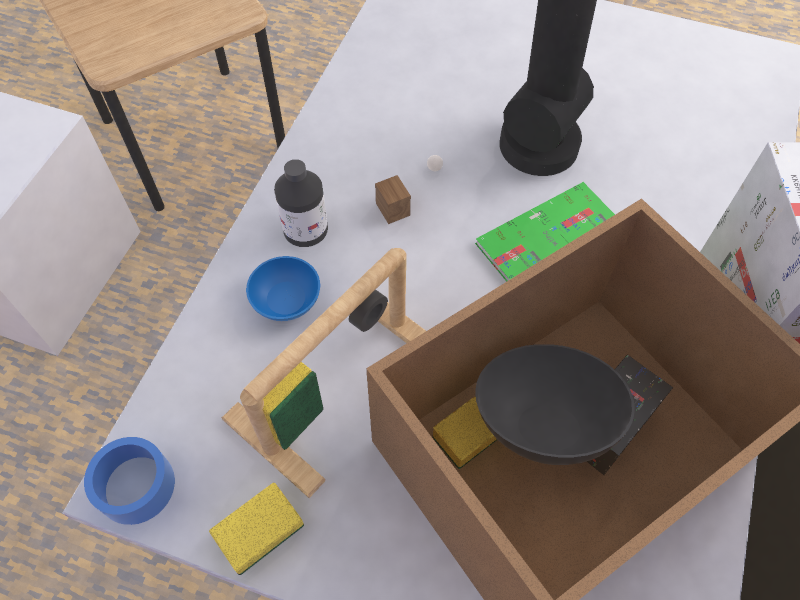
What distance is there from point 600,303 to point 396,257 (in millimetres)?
350

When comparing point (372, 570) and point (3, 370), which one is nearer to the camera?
point (372, 570)

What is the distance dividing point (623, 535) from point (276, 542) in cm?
42.1

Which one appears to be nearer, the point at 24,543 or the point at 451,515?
the point at 451,515

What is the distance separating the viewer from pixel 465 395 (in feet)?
3.293

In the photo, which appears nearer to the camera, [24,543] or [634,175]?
[634,175]

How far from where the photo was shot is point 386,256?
89.9cm

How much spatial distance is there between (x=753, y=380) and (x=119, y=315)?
148.7 cm

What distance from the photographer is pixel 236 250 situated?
3.696ft

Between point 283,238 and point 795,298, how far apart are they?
69.9 centimetres

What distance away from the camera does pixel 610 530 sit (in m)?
0.913

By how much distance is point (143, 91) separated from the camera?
2256mm

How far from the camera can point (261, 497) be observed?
910mm

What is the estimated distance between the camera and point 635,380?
3.065 ft

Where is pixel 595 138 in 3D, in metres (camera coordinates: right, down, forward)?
(0.327, -0.270, 1.246)

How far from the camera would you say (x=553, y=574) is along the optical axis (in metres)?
0.886

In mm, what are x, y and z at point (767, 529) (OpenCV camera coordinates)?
(707, 442, 1431)
